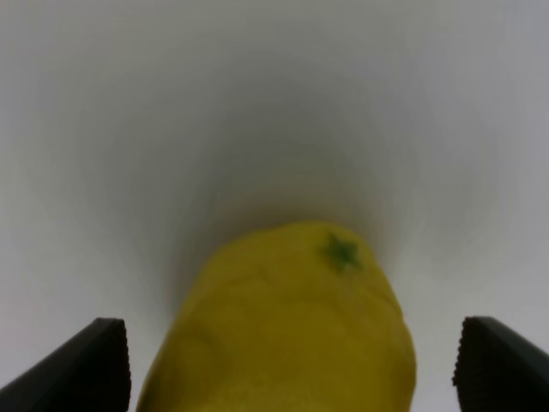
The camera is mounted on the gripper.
Query: Tell me if the surface at (x=156, y=394) is beyond 2 inches from the camera. (Y/N)
Result: Y
Query: Is the surface at (x=413, y=241) less than 10 inches from the camera? (Y/N)
Result: Y
Query: What's the camera's distance to the surface at (x=165, y=56)? In inches, please. No need to be exact.
Result: 5
Query: Between the surface at (x=413, y=241) and the surface at (x=115, y=291), how far is it? In inches, please. No need to be exact.
Result: 4
Query: What is the distance between the camera and the surface at (x=432, y=317)? In inches, please. No need to be exact.
Result: 6
Query: Along the viewing direction, how far away is the surface at (x=500, y=22)? In inches, please. No need to be exact.
Result: 5
Query: Which is the closer of the two, the surface at (x=454, y=198) or the surface at (x=115, y=291)?
Result: surface at (x=454, y=198)
